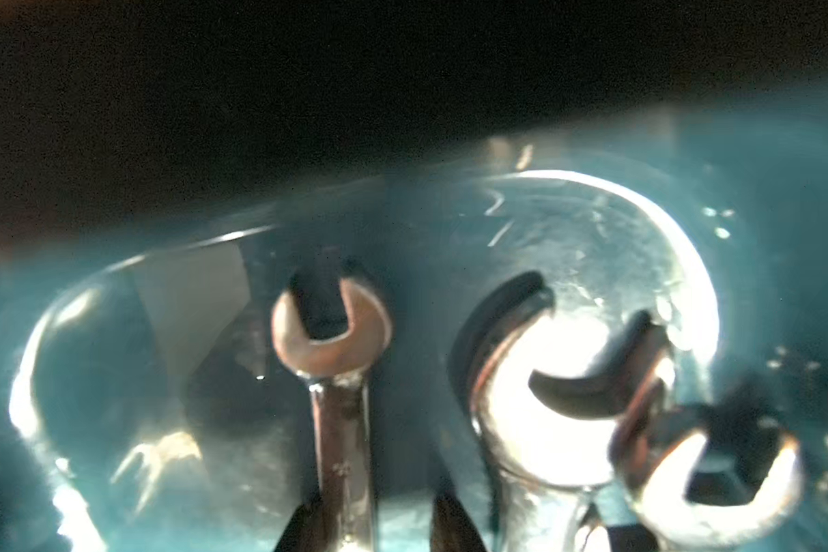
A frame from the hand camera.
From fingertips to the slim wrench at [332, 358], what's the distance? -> The slim wrench at [332, 358] is 39 mm away.
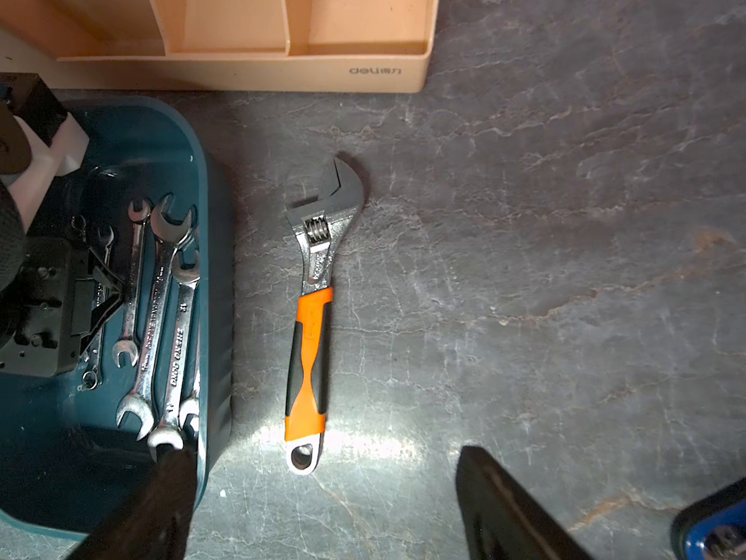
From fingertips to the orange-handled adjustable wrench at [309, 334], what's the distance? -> The orange-handled adjustable wrench at [309, 334] is 154 mm away.
